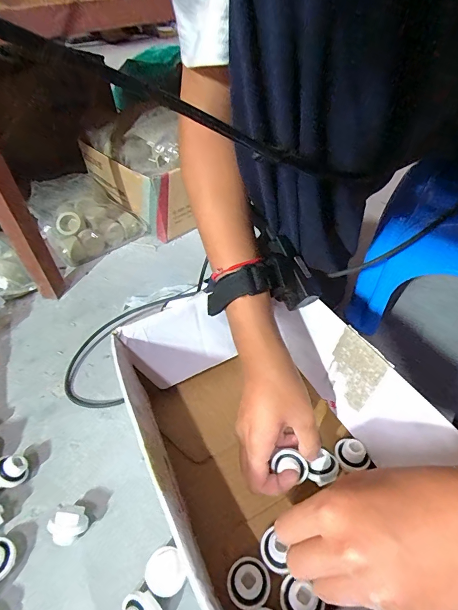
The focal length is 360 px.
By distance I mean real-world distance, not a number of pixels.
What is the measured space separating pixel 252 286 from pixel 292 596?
0.783 feet

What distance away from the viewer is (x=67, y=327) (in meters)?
0.519

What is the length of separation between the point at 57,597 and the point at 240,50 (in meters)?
0.448

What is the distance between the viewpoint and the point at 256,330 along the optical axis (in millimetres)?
316

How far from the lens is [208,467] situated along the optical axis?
356 millimetres

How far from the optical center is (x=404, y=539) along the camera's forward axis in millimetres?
174

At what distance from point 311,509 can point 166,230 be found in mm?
531

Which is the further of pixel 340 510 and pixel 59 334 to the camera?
pixel 59 334

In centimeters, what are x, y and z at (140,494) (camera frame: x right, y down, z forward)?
(-8.7, 18.6, 35.0)

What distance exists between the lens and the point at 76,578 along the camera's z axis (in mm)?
306

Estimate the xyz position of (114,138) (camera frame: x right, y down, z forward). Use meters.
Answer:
(-0.203, -0.293, 0.632)

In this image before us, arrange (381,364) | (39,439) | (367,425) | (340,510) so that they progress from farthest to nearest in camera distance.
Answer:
(39,439) → (367,425) → (381,364) → (340,510)

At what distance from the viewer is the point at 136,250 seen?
646 millimetres

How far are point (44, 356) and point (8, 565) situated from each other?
23.8 cm

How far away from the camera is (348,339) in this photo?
328mm

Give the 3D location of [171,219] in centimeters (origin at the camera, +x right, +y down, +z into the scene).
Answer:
(-10.1, -15.2, 63.3)

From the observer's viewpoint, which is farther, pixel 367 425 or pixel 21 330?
pixel 21 330

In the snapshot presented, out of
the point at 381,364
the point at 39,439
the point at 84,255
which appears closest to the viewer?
the point at 381,364

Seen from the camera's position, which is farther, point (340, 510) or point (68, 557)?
point (68, 557)

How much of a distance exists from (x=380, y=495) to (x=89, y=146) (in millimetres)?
709

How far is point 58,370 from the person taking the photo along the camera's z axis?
462 millimetres

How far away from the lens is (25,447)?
0.389 m

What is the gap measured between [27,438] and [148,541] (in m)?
0.180
